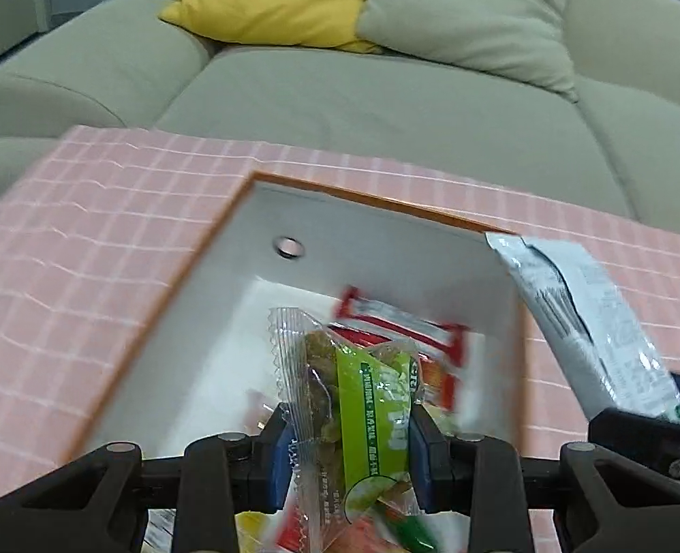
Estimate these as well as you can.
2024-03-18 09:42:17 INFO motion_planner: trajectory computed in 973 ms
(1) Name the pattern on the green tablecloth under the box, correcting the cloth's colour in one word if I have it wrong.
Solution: Pink
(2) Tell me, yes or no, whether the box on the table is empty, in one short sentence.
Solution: No, the box has packets in it.
(3) Let me know how far beyond the spot at 663,510 the spot at 456,98 sits along the viewing direction. (Unit: centimetres)
Solution: 72.1
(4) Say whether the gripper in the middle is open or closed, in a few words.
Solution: Closed around a packet
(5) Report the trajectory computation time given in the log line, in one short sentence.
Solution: The trajectory was computed in 973 ms.
(6) Of the green snack packet at 364,420 and the spot at 176,311, which lies nearer to the camera?
Solution: green snack packet
